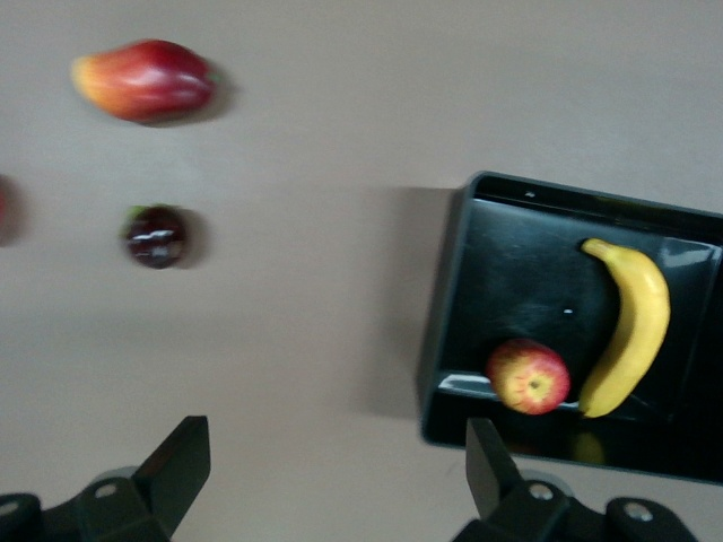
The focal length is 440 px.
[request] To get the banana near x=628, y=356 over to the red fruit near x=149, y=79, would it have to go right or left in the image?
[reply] Left
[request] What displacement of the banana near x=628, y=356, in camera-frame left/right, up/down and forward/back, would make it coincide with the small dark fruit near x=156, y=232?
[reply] Left by 46.2 cm, then up by 12.3 cm, then back by 3.9 cm
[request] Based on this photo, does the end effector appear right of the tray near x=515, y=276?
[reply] No
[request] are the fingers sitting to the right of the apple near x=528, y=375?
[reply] No
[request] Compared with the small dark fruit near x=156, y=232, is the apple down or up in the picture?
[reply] Down
